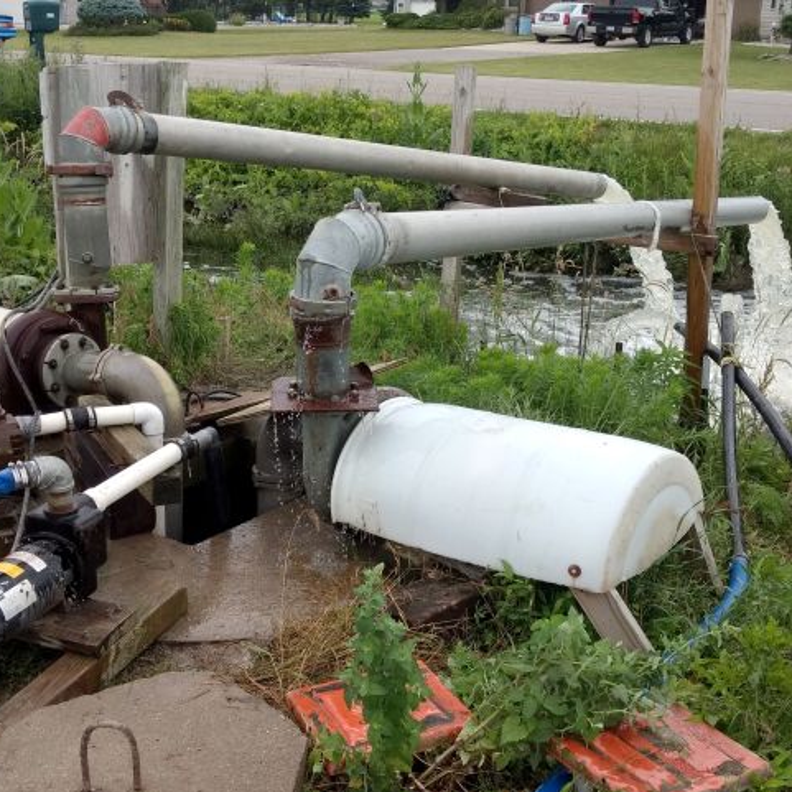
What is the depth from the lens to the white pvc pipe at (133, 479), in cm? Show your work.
Edges: (93, 502), (183, 449)
Actual size parallel to the image plane ≈ 32.0 cm
Apparent size = sqrt((183 - 93)^2 + (502 - 449)^2) = 104 px
Focal length ≈ 1130 px
Distance from the camera = focal length * actual size / apparent size = 1130 * 32.0 / 104 = 347.7 cm
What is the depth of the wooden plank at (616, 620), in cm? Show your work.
Edges: (571, 590), (652, 649)
Actual size parallel to the image plane ≈ 28.1 cm
Apparent size = sqrt((652 - 571)^2 + (649 - 590)^2) = 100 px
Distance from the camera = focal length * actual size / apparent size = 1130 * 28.1 / 100 = 317.5 cm
